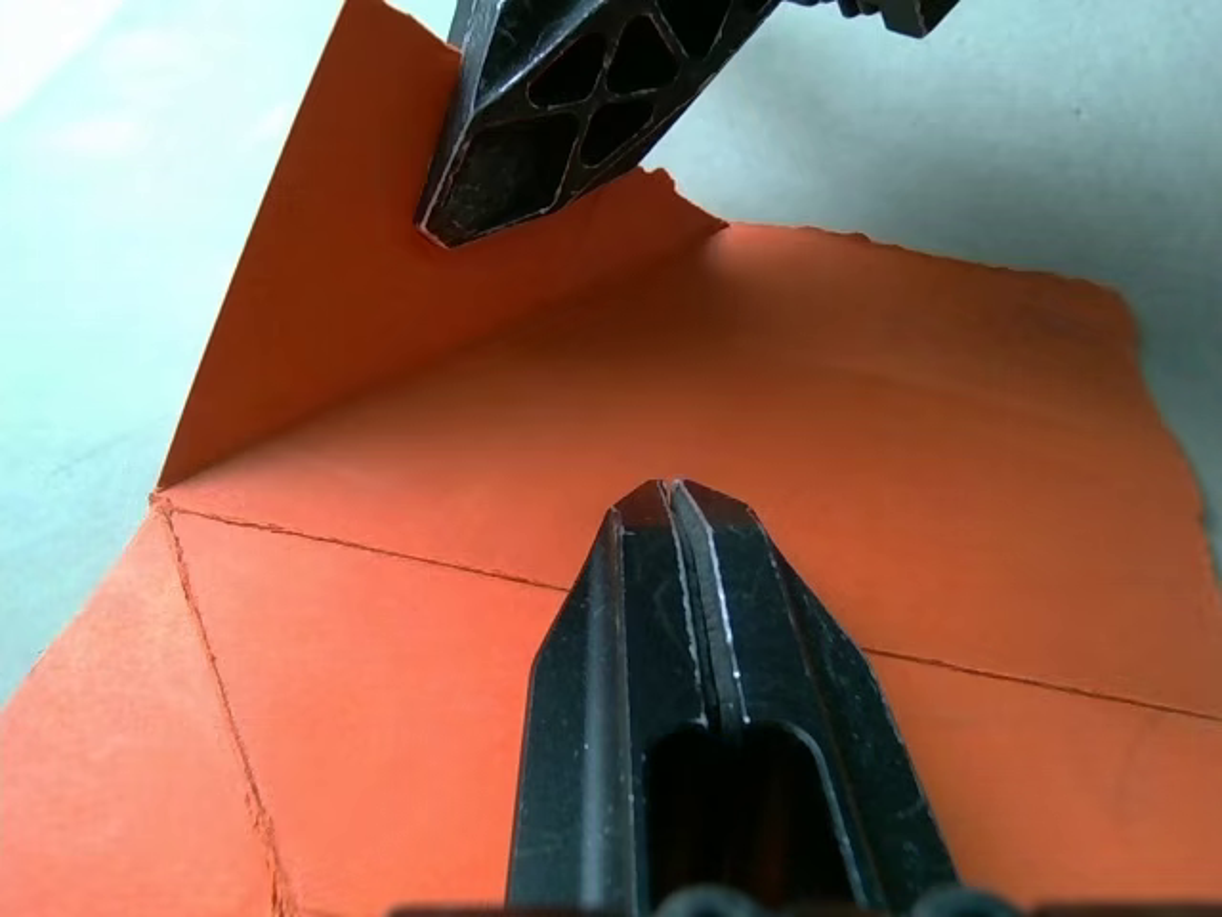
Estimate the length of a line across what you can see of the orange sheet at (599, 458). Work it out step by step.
Actual span: about 14.6 cm
Edges: (168, 458), (1180, 458)
Apparent span = 1180 - 168 = 1012 px
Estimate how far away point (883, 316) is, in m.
0.126
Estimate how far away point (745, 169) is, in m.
0.143
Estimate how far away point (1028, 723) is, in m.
0.089
